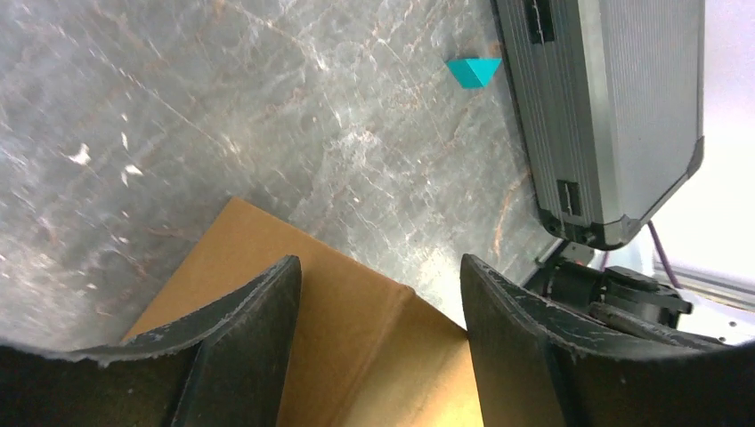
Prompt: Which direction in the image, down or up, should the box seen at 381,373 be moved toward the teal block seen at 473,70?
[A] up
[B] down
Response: [A]

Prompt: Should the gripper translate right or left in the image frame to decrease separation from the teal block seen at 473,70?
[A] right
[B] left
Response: [A]

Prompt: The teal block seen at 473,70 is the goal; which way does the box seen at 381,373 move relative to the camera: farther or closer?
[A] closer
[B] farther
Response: [B]

